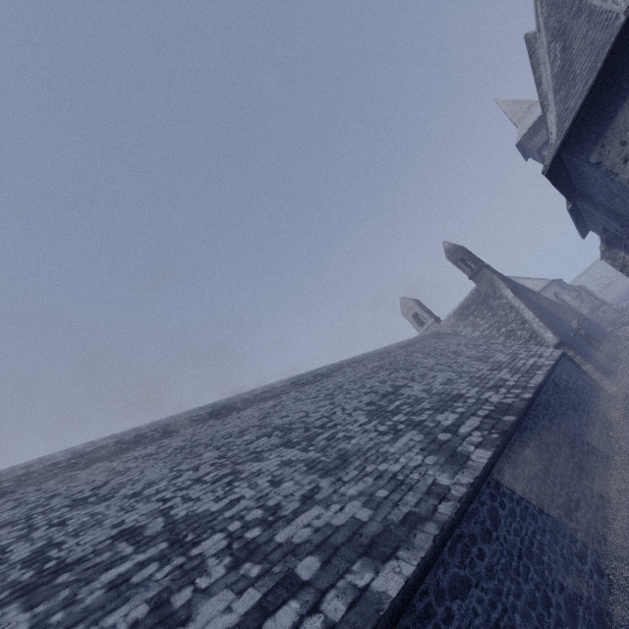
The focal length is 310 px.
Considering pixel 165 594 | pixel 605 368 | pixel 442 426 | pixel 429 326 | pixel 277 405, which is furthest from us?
pixel 429 326

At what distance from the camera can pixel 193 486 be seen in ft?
20.9

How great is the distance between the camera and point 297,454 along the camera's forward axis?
23.9 feet

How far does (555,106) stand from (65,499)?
1542 cm

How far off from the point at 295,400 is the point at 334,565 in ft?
25.3

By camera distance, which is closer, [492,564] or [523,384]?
[492,564]

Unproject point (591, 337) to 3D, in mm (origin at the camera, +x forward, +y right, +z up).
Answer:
(19609, 17250, -1440)

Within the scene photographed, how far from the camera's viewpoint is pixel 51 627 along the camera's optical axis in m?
3.55

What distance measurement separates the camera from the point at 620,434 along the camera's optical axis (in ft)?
33.4

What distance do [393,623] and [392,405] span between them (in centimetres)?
659

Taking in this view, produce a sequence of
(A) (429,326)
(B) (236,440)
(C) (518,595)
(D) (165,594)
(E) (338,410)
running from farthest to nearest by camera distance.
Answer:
(A) (429,326) > (E) (338,410) > (B) (236,440) > (C) (518,595) > (D) (165,594)

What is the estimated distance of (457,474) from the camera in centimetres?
570

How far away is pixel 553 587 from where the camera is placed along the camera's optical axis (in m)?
4.85

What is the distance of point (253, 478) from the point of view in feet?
21.1

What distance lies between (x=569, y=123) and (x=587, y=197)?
7432mm

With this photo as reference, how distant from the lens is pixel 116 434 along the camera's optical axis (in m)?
9.41

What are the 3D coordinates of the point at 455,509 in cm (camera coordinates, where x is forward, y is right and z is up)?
(478, 214, -297)

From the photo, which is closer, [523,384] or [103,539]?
[103,539]

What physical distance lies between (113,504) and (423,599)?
221 inches

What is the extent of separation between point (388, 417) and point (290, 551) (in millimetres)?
5128

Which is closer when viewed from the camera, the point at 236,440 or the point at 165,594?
the point at 165,594

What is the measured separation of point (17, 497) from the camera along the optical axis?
6.73m

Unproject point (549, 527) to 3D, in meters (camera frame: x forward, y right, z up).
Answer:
(5.79, 4.33, -3.92)
